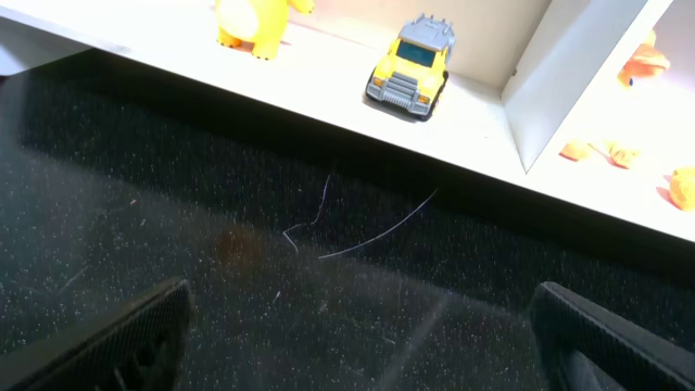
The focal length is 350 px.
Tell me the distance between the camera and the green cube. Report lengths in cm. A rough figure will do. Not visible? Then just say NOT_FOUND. NOT_FOUND
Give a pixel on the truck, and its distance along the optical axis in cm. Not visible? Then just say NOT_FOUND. <413, 65>, 31 cm
